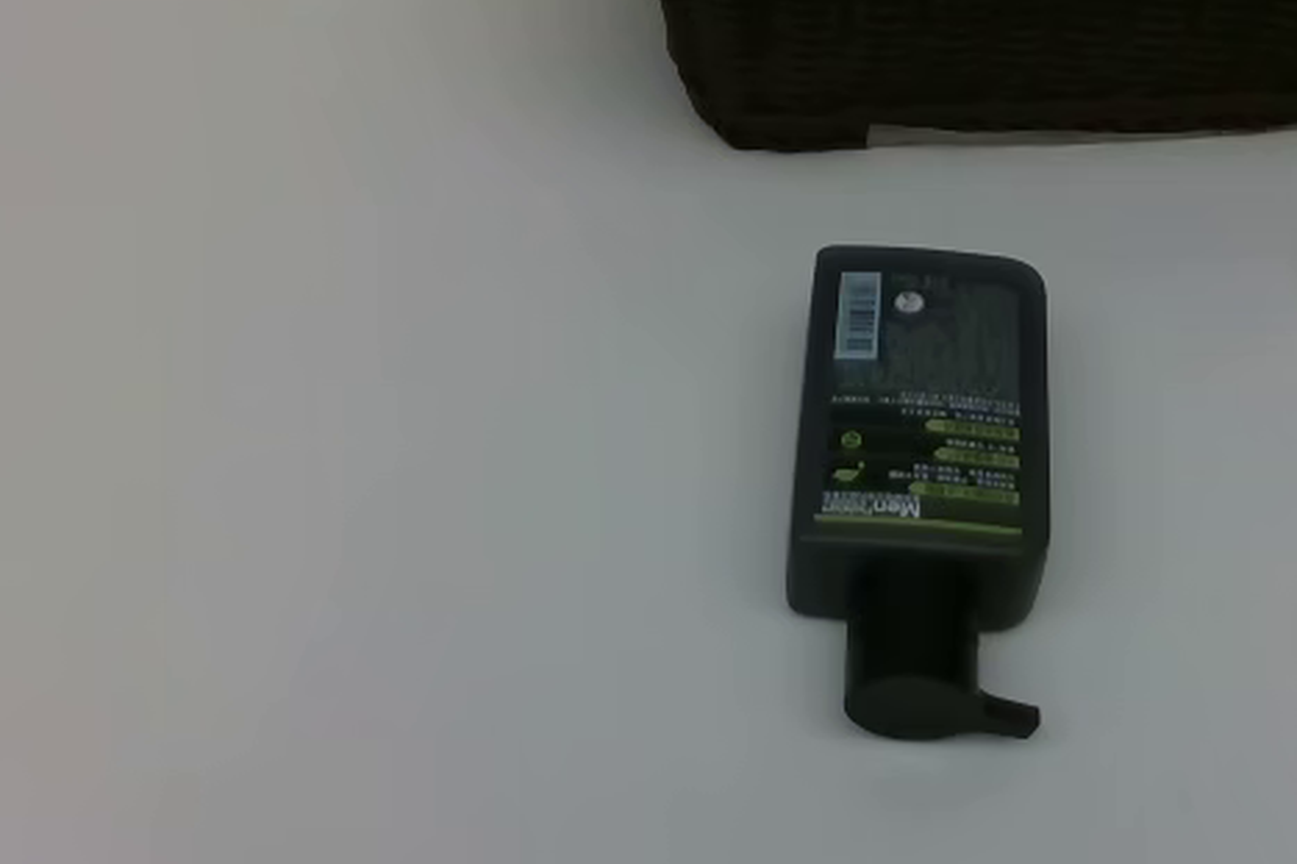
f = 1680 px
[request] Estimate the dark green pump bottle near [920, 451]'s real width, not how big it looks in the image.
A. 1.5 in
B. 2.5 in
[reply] B
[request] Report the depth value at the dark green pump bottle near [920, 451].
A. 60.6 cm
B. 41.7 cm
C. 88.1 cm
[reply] B
